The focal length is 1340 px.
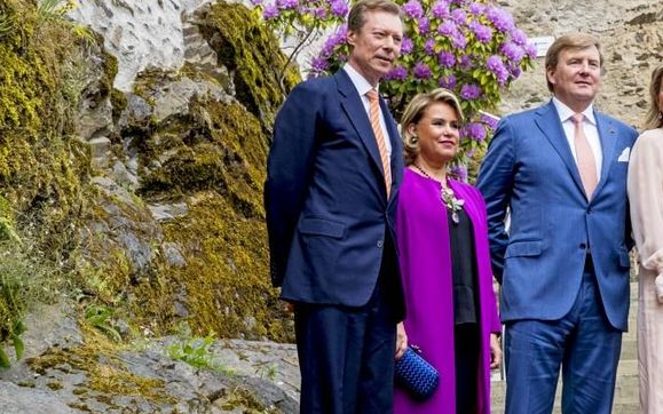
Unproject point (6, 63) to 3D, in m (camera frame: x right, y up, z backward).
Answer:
(-0.91, 0.40, -3.76)

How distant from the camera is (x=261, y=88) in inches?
296

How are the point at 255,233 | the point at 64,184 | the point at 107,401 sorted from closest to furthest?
the point at 107,401, the point at 64,184, the point at 255,233

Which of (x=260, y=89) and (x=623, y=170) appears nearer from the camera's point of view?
(x=623, y=170)

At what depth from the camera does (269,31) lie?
7.95 metres

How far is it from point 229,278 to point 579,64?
220 cm

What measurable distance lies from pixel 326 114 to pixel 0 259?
993 mm

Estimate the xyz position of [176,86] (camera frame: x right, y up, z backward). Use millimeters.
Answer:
(-754, 590, -6545)

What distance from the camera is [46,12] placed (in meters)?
4.42

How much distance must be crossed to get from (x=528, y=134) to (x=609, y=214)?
36cm

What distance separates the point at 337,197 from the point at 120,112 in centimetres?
259

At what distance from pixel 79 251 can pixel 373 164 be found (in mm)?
1141

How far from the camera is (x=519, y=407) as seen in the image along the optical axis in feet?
13.1

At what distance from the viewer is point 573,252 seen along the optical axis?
161 inches

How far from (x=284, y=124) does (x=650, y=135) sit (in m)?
1.23

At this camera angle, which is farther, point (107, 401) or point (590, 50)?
point (590, 50)

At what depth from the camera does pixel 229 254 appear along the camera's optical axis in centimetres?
608

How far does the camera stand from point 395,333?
12.7 ft

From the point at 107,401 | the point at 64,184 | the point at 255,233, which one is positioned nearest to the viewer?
the point at 107,401

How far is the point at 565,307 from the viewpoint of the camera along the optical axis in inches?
158

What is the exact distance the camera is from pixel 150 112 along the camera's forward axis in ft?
20.8

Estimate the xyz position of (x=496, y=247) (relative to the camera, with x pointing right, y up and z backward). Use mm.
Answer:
(531, -131, -4331)

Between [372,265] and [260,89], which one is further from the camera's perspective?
[260,89]
